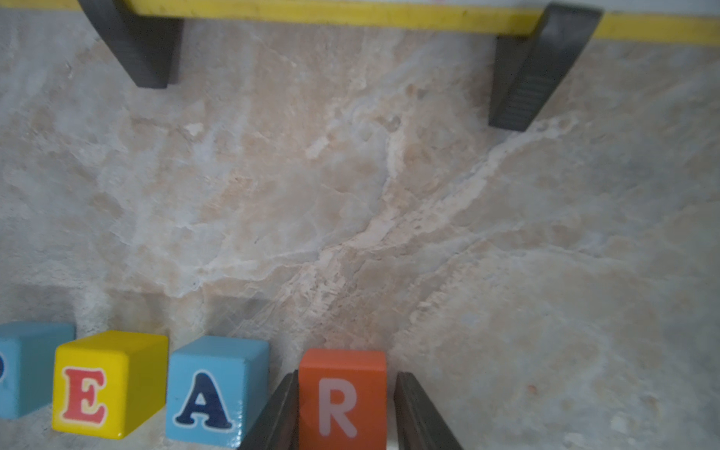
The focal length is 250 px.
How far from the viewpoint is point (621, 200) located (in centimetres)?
9.8

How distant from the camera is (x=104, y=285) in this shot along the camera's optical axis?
0.357ft

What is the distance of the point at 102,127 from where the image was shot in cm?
11.4

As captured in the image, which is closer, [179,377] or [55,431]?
[179,377]

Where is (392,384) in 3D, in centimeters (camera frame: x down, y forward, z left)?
(5.9, 9.8, -1.3)

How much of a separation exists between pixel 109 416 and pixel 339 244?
0.102 metres

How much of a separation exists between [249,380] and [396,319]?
58 millimetres

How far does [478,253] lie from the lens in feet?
0.327

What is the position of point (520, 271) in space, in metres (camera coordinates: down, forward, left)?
(0.017, 0.098, -0.061)

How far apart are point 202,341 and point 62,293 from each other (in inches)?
3.04

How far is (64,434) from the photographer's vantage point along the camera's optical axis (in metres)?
0.107

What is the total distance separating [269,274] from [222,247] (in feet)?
0.078

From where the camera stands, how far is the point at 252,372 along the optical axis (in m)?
0.089

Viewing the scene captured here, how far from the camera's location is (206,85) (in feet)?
0.366

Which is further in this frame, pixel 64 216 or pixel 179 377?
pixel 64 216

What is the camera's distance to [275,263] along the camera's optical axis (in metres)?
0.105

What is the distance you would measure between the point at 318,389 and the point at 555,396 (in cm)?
8.7

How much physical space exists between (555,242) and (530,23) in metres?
0.068

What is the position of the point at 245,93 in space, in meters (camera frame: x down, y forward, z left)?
(-0.052, 0.110, 0.050)

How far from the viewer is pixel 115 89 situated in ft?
0.375
